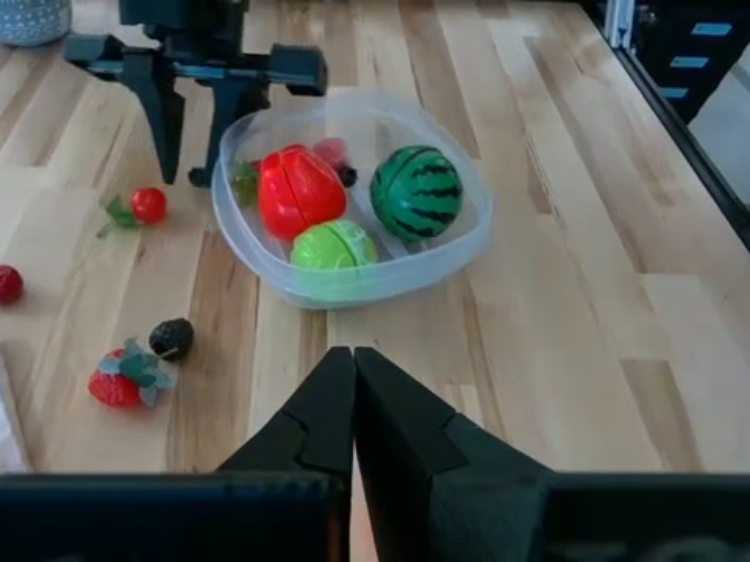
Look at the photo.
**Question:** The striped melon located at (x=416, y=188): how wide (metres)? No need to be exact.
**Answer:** 0.06 metres

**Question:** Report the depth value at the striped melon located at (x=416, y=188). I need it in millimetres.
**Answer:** 310 millimetres

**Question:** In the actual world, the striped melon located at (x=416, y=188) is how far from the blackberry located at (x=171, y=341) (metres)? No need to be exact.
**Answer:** 0.17 metres

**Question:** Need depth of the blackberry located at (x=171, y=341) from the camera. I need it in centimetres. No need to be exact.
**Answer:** 29 centimetres

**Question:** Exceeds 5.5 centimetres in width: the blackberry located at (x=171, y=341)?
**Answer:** no

